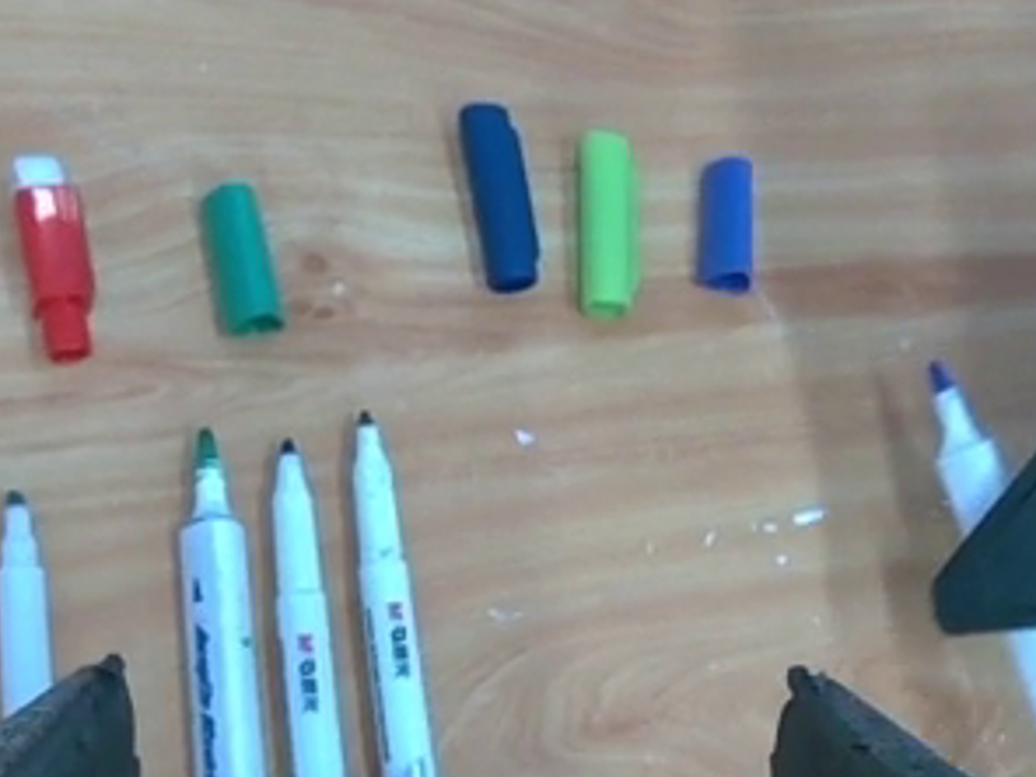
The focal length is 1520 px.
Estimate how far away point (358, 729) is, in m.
0.30
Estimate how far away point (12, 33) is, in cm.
31.6
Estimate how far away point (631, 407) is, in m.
0.34
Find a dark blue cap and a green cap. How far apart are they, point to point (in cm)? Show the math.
Dark blue cap: pixel (491, 131), depth ≈ 33.5 cm
Green cap: pixel (243, 271), depth ≈ 30.9 cm
Gap across the image ≈ 6.2 cm
Depth gap = 33.5 - 30.9 = 2.6 cm
Total distance = √(gap across the image² + depth gap²) = √(6.2² + 2.6²) = 6.7 cm
